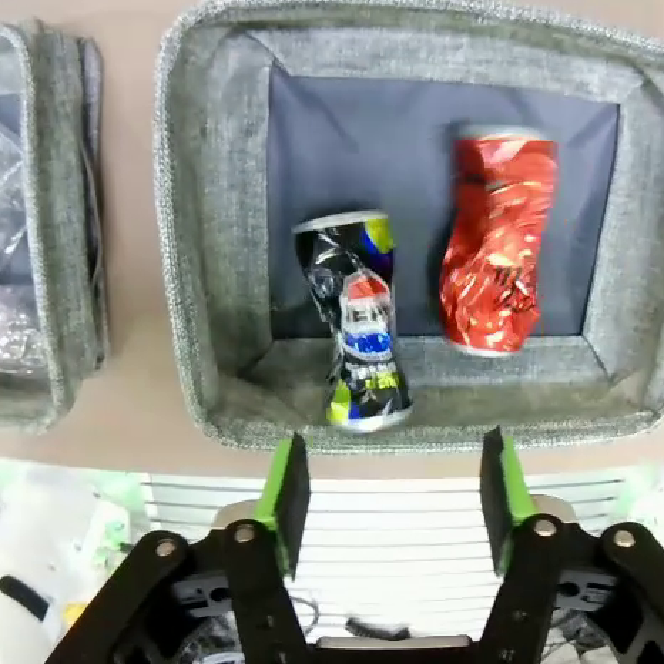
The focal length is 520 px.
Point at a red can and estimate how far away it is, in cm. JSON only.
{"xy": [506, 164], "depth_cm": 24.6}
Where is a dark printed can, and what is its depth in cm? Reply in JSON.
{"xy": [345, 250], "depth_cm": 24.6}
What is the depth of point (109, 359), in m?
0.320
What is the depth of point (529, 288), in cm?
27.6
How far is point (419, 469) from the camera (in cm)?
37.6
